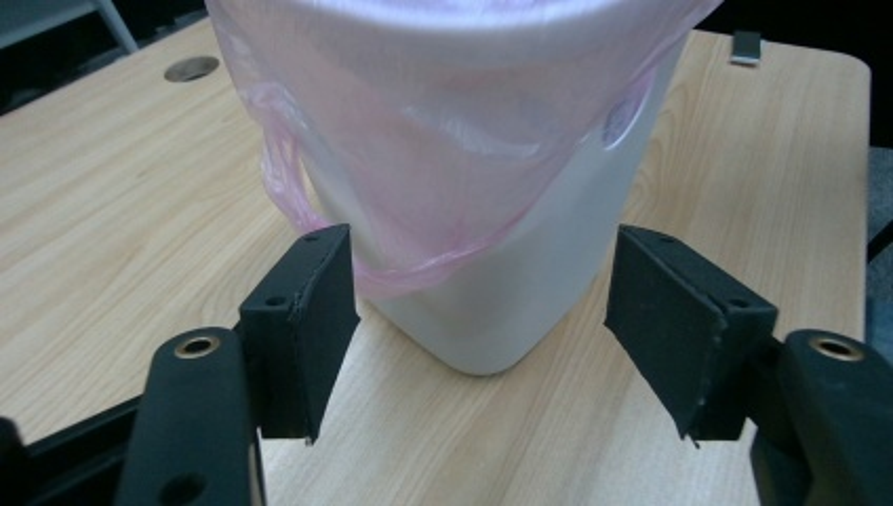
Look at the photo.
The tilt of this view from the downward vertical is 41°.
